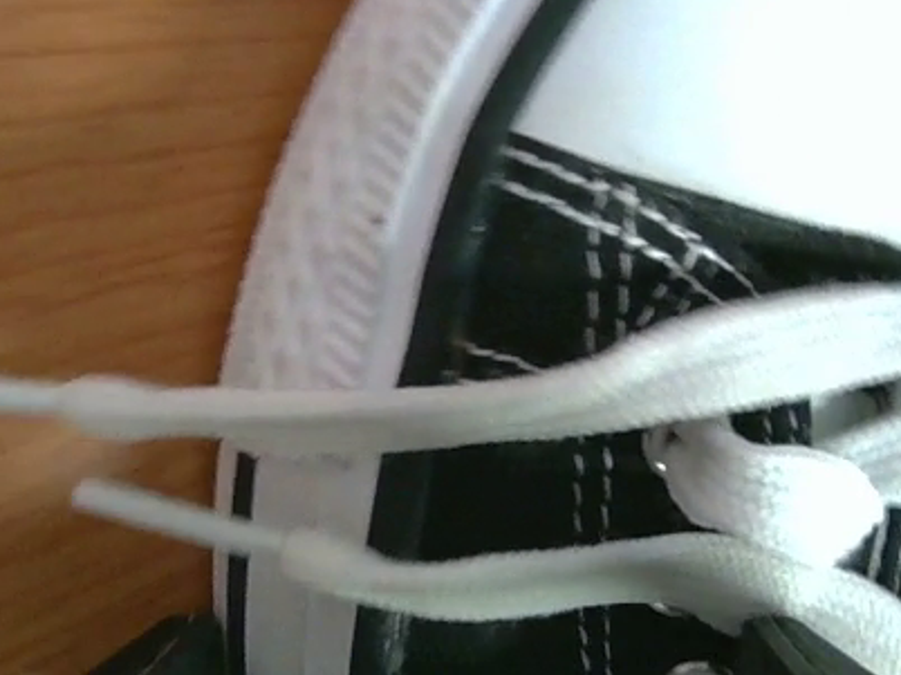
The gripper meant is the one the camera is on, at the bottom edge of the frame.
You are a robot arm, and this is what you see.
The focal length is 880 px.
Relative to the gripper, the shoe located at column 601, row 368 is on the right.
